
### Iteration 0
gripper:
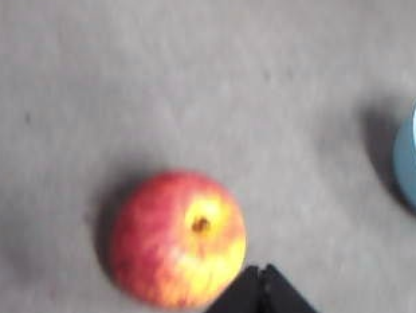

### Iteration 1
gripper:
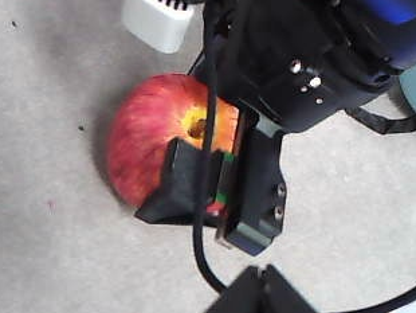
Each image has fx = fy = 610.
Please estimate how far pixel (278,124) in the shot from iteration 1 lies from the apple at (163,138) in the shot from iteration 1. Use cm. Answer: The distance is about 7.0 cm.
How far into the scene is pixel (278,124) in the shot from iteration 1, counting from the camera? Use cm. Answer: It's 28.3 cm away.
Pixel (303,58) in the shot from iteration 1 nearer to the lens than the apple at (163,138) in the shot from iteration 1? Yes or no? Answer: yes
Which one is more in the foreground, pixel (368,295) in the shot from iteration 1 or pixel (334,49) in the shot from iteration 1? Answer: Looks like pixel (334,49) in the shot from iteration 1.
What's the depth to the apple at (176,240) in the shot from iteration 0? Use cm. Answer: About 34.3 cm from the camera.
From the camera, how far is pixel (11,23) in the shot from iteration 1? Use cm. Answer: It's 36.8 cm away.
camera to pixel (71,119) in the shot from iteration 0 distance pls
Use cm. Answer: Somewhere near 40.1 cm.
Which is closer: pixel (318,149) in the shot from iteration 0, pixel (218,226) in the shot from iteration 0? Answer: It looks like pixel (218,226) in the shot from iteration 0 is nearer.
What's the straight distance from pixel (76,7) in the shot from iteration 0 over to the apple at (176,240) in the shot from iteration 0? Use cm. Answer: approx 19.7 cm
